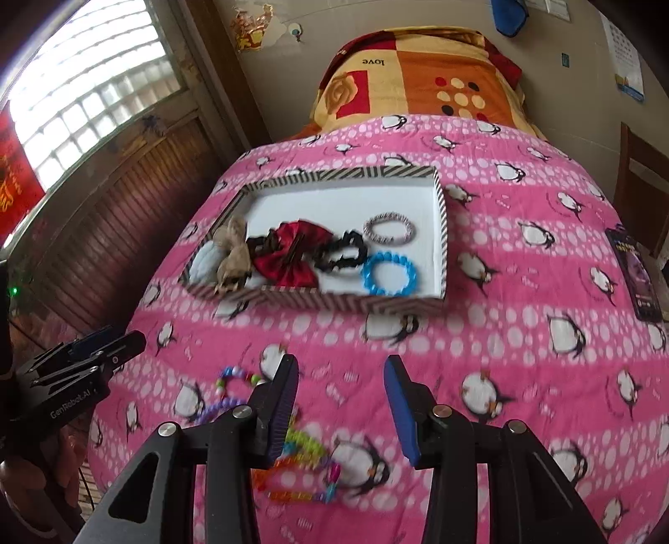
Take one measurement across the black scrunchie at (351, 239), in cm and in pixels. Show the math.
Actual size ~ 6.1 cm
Opposite edges: (313, 261), (365, 244)
Size in pixels = sqrt((365 - 313)**2 + (261 - 244)**2) = 55 px
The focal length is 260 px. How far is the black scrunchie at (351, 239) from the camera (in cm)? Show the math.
Depth = focal length * actual size / size in pixels = 260 * 6.1 / 55 = 28.8 cm
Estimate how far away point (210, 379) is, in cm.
24.7
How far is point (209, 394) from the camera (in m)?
0.236
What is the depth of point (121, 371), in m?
0.279
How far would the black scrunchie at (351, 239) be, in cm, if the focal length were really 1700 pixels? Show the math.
Depth = focal length * actual size / size in pixels = 1700 * 6.1 / 55 = 188.5 cm
